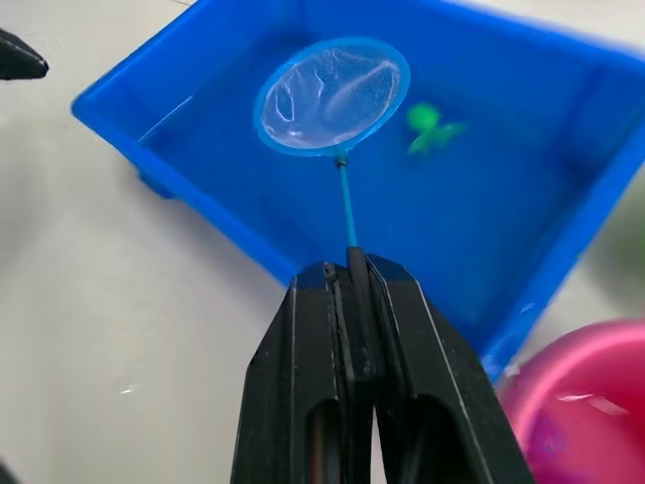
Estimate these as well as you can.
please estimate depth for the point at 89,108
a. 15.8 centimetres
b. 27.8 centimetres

b. 27.8 centimetres

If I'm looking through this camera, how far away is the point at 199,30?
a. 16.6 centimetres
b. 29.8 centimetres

b. 29.8 centimetres

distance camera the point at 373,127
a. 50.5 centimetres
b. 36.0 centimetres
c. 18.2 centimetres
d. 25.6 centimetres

c. 18.2 centimetres

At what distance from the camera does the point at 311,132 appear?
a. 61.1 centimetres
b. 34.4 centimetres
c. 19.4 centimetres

c. 19.4 centimetres

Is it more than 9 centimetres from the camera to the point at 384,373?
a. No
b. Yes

a. No

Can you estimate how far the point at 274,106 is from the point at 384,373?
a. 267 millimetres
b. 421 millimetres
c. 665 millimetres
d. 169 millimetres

d. 169 millimetres

